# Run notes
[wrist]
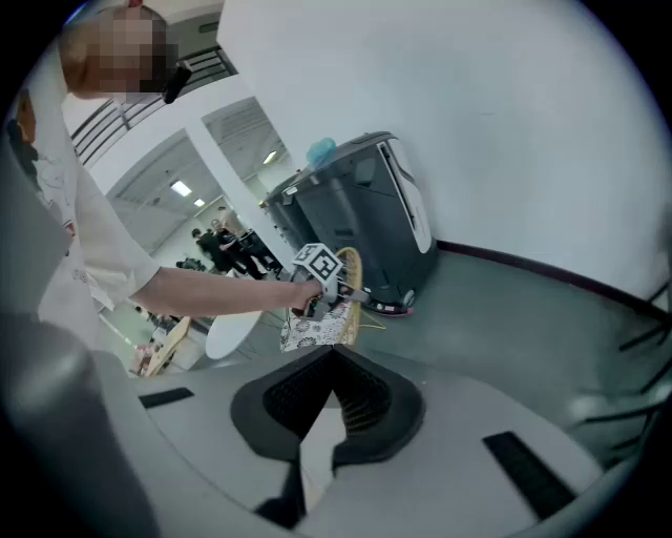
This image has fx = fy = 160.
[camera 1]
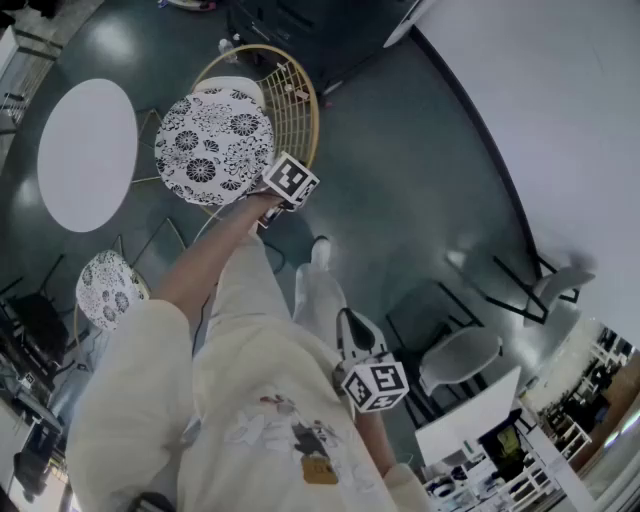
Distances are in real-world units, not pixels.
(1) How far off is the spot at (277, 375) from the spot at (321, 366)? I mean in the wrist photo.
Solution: 0.034 m
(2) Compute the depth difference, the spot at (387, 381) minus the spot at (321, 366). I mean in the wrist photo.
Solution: -0.029 m
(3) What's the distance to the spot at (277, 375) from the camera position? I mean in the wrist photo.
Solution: 0.065 m
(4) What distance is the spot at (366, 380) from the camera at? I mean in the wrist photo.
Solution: 0.073 m
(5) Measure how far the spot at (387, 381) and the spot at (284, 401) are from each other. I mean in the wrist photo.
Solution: 0.051 m
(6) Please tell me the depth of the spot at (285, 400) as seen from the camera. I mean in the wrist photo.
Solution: 0.063 m
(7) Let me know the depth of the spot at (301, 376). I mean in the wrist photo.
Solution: 0.074 m
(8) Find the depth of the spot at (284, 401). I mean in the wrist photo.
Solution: 0.061 m
